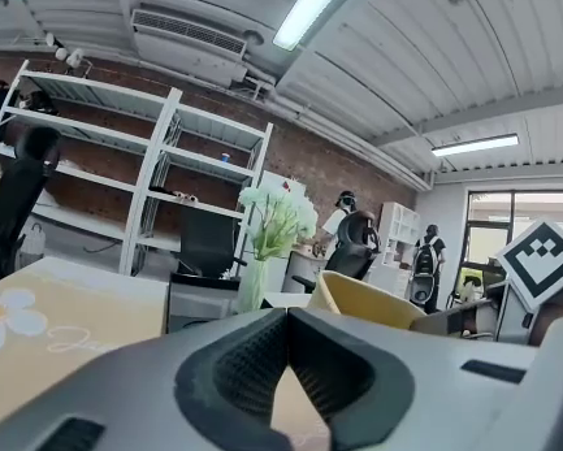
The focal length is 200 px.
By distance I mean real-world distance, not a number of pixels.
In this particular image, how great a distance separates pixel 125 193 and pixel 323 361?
8.580ft

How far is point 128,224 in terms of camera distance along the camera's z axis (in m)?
1.43

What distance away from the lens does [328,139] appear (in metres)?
2.94

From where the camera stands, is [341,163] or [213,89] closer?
[213,89]

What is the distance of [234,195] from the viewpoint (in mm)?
2402

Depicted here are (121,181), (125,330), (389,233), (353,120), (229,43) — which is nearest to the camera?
(125,330)

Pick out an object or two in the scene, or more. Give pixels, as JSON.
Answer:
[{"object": "yellow tub", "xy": [371, 300]}]

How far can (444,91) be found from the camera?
1.54m

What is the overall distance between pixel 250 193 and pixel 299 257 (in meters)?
2.10

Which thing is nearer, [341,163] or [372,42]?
[372,42]

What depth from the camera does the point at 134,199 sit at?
1.43 metres

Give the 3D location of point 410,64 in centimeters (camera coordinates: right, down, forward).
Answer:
(130.9, -162.6, 140.1)

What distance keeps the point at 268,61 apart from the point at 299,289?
2775 mm

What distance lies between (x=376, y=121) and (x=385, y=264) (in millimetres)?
2330

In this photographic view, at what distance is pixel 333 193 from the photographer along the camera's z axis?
304.3 cm

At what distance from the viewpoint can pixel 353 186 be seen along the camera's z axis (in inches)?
125.83

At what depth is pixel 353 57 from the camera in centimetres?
158.2

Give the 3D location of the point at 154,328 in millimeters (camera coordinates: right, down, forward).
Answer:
(-210, 172, 275)
